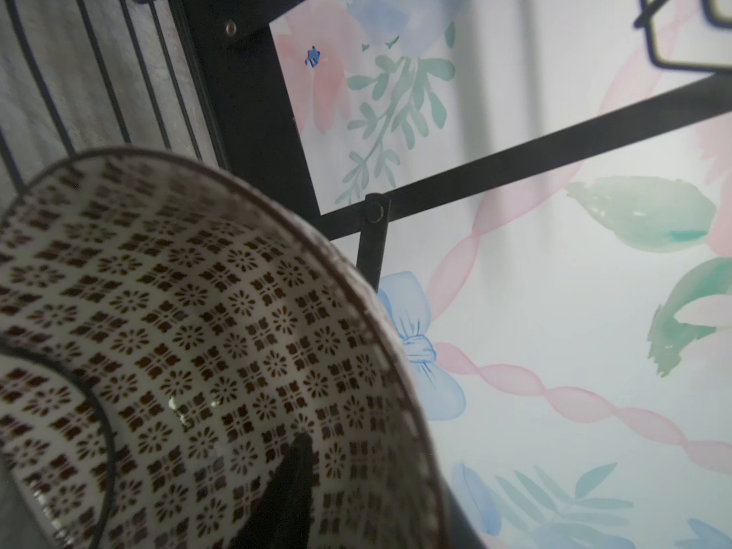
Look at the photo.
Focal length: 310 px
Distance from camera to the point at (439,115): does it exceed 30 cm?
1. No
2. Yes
1

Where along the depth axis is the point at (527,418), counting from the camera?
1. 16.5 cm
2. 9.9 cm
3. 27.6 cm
3

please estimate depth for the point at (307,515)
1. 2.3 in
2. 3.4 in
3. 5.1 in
2

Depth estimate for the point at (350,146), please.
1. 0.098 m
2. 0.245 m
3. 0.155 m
2

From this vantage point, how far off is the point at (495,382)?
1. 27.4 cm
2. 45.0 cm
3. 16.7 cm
1

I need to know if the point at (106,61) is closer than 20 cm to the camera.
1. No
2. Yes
2

